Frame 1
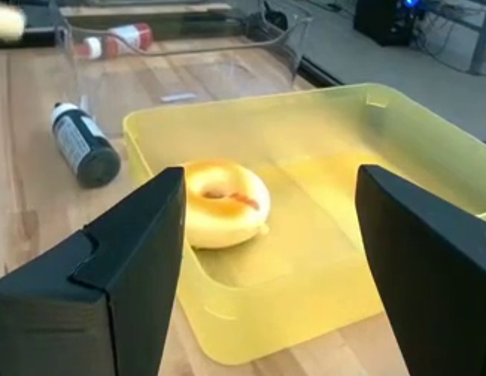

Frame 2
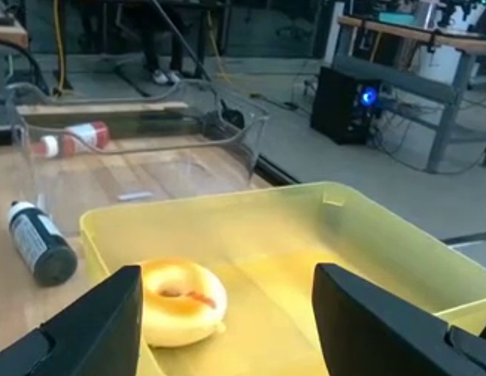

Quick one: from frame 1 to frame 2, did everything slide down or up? down
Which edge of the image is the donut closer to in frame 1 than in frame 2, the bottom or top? top
